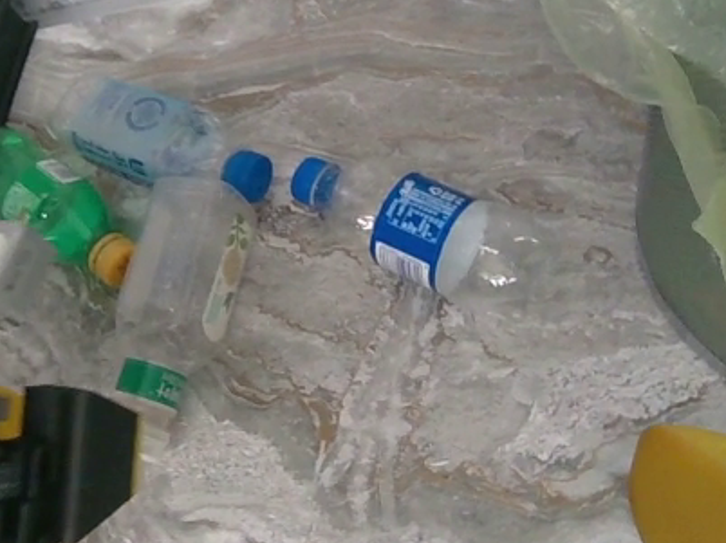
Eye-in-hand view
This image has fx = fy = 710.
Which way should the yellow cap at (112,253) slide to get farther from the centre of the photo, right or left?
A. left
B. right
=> A.
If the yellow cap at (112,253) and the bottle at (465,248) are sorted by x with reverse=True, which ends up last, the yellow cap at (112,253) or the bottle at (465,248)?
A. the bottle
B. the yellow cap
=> B.
